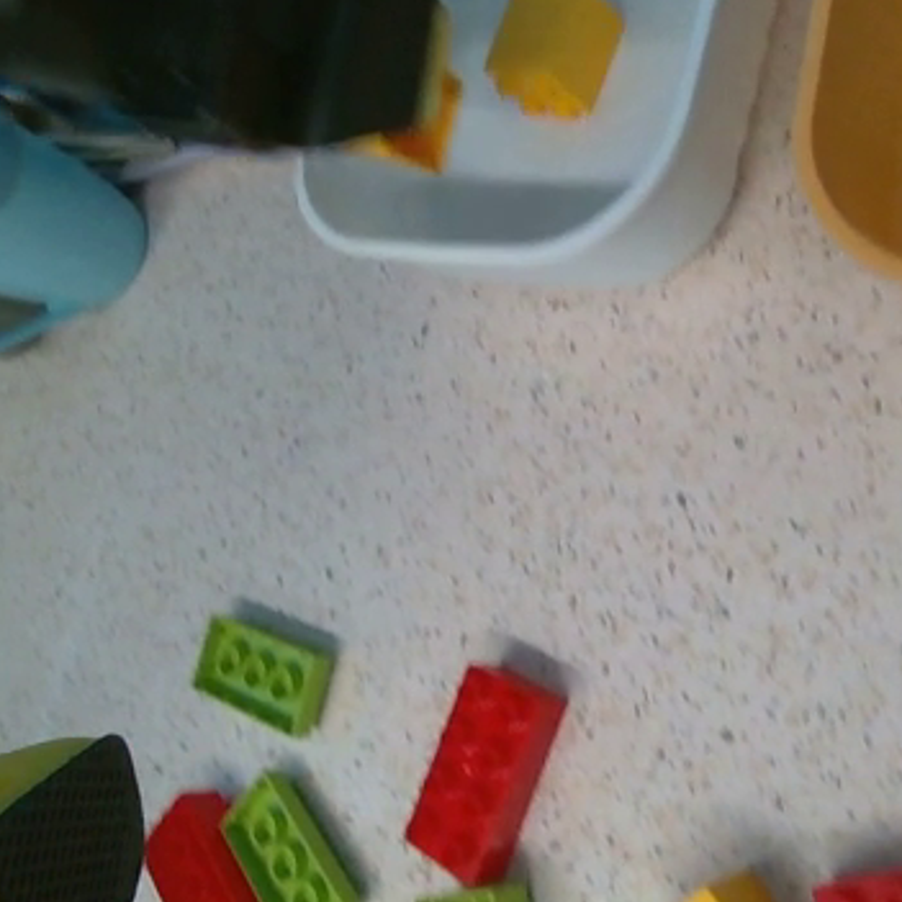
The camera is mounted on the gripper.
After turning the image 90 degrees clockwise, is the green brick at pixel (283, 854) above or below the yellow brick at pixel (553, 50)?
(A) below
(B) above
B
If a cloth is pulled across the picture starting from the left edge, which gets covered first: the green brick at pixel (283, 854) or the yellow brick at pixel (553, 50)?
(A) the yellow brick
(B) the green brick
B
